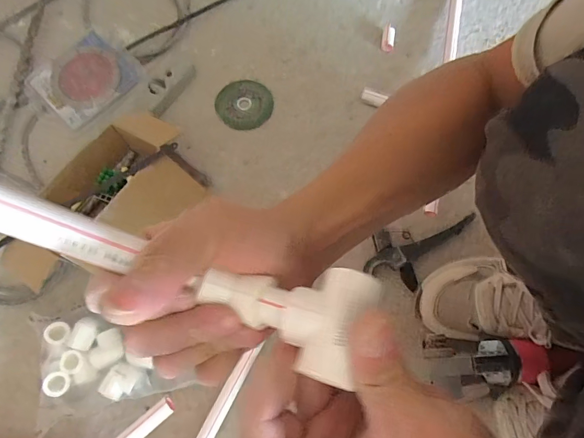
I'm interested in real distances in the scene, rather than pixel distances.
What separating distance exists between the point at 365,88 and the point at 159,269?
55.1 cm

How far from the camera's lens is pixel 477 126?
0.941 ft

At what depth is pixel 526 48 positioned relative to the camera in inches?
9.91

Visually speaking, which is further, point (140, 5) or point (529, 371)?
point (140, 5)

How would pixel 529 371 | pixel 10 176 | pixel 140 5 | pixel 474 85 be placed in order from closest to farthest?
1. pixel 474 85
2. pixel 529 371
3. pixel 10 176
4. pixel 140 5

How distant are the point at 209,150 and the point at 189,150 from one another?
0.033 m

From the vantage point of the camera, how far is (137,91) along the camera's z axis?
2.061 feet

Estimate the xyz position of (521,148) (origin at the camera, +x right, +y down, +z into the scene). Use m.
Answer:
(0.095, -0.029, 0.159)

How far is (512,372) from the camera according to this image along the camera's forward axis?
44.7 centimetres

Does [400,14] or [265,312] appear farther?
[400,14]

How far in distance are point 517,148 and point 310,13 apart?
63.0cm

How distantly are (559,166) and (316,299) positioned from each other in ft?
0.385

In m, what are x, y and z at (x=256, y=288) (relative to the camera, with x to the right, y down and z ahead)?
(-0.019, 0.037, 0.206)

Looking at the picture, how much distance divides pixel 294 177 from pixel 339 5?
1.144 ft

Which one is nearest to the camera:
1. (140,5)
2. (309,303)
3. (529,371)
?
(309,303)

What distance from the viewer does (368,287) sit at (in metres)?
0.189

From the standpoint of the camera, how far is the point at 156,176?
516mm

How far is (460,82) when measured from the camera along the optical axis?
298mm

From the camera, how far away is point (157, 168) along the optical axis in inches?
20.24

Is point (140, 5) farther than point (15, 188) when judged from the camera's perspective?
Yes

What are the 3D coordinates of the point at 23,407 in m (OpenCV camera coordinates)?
(-0.350, 0.246, 0.505)

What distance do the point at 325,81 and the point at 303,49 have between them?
0.234ft

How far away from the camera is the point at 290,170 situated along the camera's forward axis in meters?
0.619
